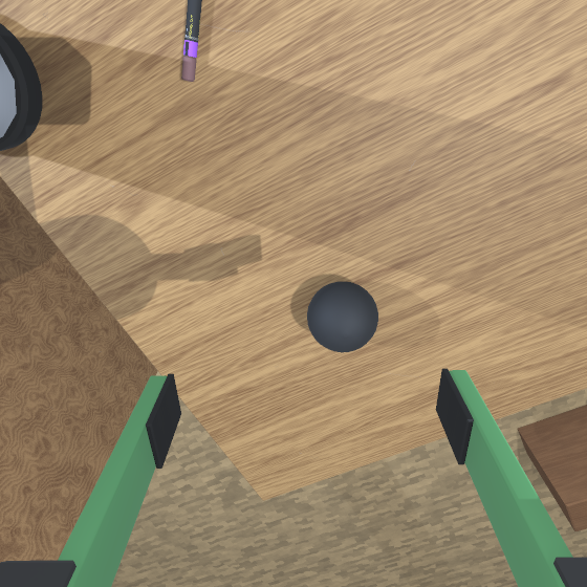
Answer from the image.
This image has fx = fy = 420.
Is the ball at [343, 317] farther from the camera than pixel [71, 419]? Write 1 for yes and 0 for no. 0
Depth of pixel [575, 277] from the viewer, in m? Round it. It's roughly 0.35 m from the lens.
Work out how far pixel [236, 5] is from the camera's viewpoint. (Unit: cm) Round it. Somewhere near 27 cm.
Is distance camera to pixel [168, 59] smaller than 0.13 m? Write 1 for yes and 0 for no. 0
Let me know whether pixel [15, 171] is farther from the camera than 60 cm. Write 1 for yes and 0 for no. 0
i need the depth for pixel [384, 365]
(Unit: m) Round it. Looks like 0.39 m.
